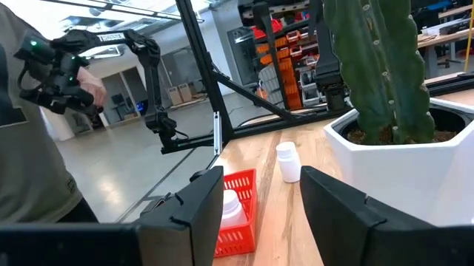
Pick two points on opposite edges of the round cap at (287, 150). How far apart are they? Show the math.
Real size ≈ 3.5 cm
Edge pixels: (276, 150), (295, 150)
Apparent size = 295 − 276 = 19 px
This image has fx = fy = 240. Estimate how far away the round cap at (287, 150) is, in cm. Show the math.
Depth = focal length × real size ÷ apparent size = 240 × 3.5 ÷ 19 = 44.2 cm
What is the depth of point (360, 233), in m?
0.06
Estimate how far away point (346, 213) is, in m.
0.07
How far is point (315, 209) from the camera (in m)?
0.09
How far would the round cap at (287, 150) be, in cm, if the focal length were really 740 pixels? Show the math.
Depth = focal length × real size ÷ apparent size = 740 × 3.5 ÷ 19 = 136.3 cm
